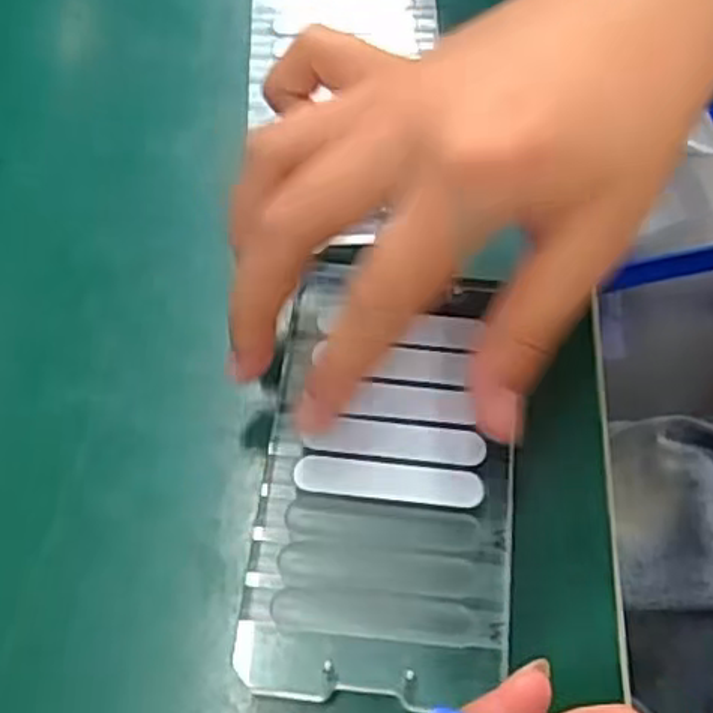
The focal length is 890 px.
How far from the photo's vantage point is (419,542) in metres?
0.239

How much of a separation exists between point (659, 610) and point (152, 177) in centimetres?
26.9

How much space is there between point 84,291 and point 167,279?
0.026m

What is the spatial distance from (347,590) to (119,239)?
140 mm

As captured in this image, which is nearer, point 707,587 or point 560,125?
point 560,125

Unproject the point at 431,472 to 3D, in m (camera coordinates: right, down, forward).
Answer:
(0.021, 0.032, 0.246)

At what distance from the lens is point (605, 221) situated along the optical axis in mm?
217

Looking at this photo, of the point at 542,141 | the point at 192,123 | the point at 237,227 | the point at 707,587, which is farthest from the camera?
the point at 707,587

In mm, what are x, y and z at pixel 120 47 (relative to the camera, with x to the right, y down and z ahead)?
(-88, -115, 331)

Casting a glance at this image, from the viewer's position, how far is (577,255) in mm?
218

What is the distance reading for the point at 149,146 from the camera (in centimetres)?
31.2

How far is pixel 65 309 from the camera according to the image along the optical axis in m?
0.285

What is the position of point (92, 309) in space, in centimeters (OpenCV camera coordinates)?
(-8.4, -1.5, 28.5)

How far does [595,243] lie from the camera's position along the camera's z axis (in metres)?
0.218

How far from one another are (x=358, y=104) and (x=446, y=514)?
0.363 feet

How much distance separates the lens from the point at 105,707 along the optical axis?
231 millimetres

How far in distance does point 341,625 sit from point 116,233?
14.9cm

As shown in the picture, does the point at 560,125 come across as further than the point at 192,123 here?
No

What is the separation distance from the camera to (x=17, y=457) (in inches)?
10.27

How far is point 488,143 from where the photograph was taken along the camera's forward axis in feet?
0.651

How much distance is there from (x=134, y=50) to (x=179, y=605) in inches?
8.01

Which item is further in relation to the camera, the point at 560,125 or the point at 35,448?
the point at 35,448

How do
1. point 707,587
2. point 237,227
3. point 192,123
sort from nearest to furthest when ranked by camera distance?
point 237,227 → point 192,123 → point 707,587
